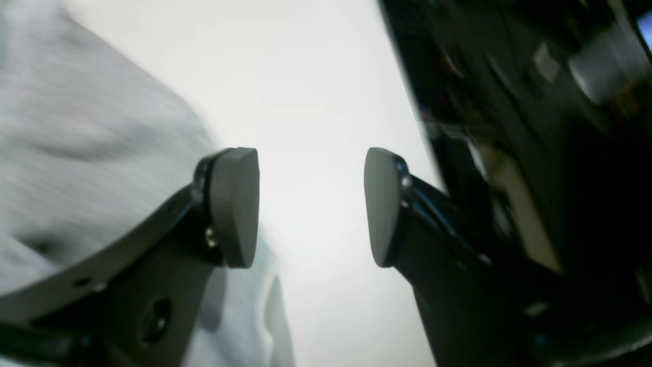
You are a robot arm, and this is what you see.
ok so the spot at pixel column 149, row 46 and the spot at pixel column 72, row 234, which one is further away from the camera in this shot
The spot at pixel column 149, row 46

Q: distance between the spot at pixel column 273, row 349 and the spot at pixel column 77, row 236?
Approximately 15.7 centimetres

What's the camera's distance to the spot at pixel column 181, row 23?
Approximately 26.9 centimetres

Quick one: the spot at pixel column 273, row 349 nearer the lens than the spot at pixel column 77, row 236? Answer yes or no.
No

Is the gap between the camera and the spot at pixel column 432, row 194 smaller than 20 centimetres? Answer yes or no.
Yes

